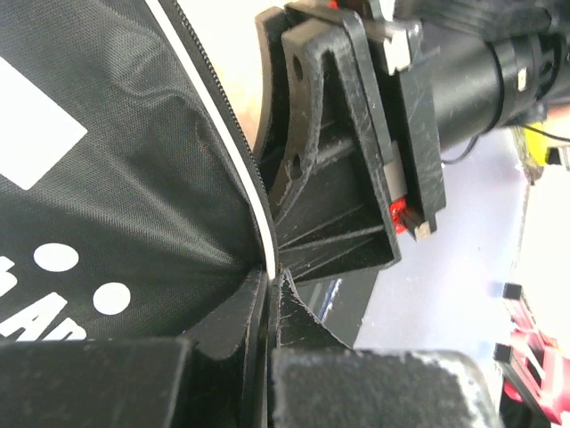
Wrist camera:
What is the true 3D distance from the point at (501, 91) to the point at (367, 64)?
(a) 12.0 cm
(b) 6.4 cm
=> b
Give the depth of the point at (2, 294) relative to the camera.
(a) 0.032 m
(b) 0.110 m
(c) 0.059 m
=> b
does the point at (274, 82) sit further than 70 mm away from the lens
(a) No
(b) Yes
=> b
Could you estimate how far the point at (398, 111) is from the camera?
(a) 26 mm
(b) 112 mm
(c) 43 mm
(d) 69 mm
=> b
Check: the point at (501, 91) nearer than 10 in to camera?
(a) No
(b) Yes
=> b
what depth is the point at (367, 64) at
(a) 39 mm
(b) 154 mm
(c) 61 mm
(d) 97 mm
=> d
